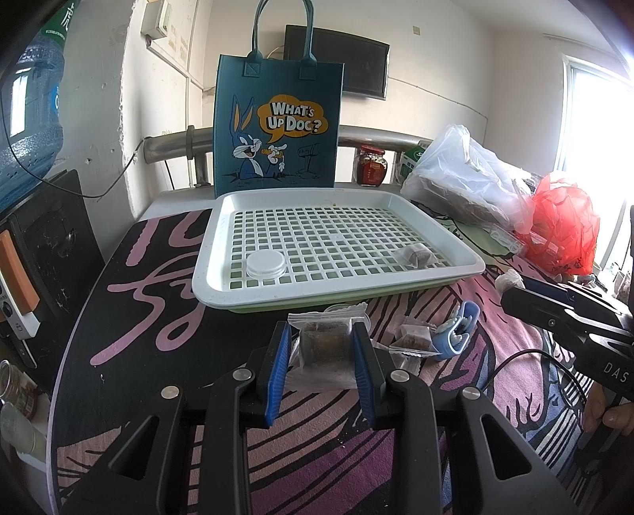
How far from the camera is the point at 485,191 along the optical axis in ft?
1.389

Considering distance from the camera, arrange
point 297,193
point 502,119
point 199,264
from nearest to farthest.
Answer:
point 199,264 → point 297,193 → point 502,119

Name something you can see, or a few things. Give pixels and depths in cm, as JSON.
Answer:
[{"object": "white tray", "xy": [456, 254], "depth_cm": 28.4}, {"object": "wrapped brown cube", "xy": [326, 346], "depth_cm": 11.5}]

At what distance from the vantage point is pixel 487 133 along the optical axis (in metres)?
1.810

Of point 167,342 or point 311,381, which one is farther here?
point 167,342

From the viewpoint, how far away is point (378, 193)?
1.372ft

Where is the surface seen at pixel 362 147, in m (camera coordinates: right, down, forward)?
(0.110, -0.295, 0.551)

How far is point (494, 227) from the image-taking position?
388mm

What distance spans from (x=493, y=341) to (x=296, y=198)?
13.49 inches

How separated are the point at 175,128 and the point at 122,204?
467 millimetres

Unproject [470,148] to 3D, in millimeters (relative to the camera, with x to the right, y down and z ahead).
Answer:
(305, -235, 379)

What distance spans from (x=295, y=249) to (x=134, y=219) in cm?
35.5

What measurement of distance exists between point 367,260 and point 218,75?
16.09 inches

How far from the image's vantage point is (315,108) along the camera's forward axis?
0.415m

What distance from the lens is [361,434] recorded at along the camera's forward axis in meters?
0.126

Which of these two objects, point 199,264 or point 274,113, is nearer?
point 199,264

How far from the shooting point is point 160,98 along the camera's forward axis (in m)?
0.428

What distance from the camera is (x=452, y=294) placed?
249 mm
